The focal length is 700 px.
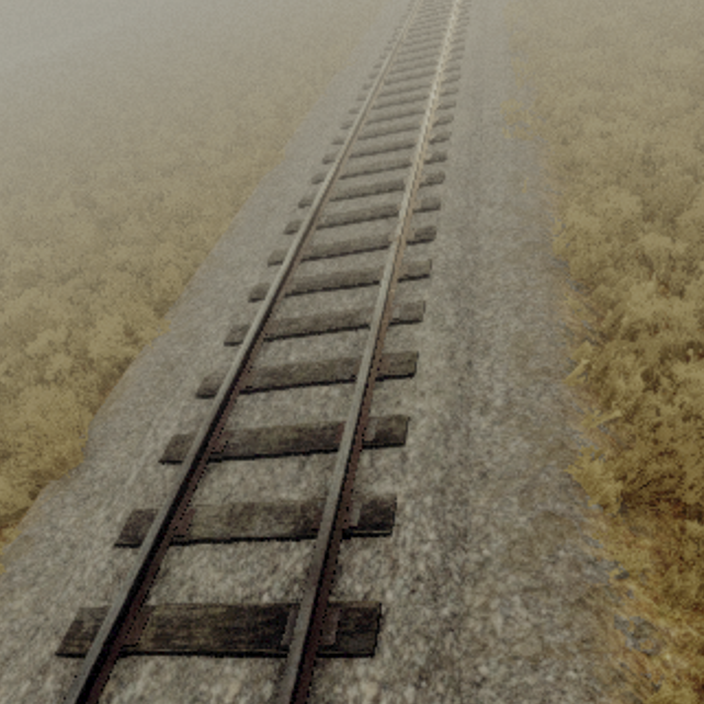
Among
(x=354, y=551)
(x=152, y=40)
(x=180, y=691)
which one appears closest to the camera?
(x=180, y=691)

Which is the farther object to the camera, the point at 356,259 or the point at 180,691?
the point at 356,259

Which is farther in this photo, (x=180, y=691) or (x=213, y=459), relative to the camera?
(x=213, y=459)

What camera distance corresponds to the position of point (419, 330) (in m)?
8.01

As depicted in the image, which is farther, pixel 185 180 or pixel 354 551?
pixel 185 180

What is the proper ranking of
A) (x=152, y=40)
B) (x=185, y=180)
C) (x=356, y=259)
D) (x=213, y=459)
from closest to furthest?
(x=213, y=459) < (x=356, y=259) < (x=185, y=180) < (x=152, y=40)

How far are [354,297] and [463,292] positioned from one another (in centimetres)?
140

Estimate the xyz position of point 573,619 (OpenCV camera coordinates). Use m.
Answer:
(1.53, 1.85, 4.67)

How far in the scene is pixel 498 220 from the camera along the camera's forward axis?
10.4 m

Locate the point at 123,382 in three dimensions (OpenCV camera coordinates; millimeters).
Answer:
(-2924, 425, 9055)

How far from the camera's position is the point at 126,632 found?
518 centimetres

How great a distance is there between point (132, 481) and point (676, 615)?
4997 millimetres

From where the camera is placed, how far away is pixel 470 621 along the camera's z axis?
4.82 metres

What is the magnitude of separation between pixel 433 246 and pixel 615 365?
3.54m

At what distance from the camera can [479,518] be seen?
5.62m

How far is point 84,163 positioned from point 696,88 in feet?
52.3

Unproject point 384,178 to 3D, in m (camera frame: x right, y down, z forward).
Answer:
(0.59, -2.97, 12.53)

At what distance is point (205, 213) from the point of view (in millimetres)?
14108

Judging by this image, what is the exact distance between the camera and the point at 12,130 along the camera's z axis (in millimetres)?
27090

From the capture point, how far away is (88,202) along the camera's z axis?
17.3 m

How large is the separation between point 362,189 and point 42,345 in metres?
5.69

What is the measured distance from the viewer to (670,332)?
727cm
